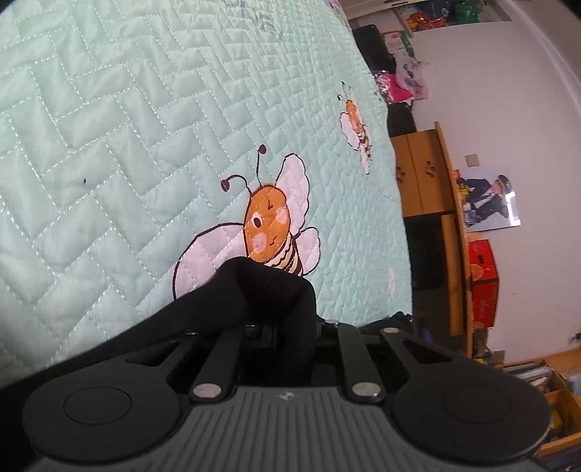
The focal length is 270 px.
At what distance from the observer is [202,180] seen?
0.396 ft

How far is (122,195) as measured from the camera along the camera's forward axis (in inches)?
3.35

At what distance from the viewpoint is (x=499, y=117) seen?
3.943 ft

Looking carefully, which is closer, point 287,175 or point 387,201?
point 287,175

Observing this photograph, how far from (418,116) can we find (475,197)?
2.186 ft

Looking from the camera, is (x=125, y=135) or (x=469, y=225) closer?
(x=125, y=135)

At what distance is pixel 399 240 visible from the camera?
1.741 feet

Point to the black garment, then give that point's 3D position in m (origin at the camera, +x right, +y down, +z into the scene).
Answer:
(261, 290), at (-0.011, 0.020, 0.120)

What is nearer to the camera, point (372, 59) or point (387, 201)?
point (387, 201)

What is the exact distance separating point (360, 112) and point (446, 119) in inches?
57.44

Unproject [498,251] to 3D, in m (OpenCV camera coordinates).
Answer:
(1.266, 0.029, 1.244)

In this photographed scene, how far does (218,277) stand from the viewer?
0.118 m

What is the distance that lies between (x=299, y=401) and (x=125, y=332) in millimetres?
63

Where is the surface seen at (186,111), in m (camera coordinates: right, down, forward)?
(-0.049, -0.067, 0.115)

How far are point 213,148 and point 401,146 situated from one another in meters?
1.247

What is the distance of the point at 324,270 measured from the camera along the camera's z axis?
0.715 ft

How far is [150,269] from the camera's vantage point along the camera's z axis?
0.304ft

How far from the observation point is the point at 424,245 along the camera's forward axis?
121.0 cm
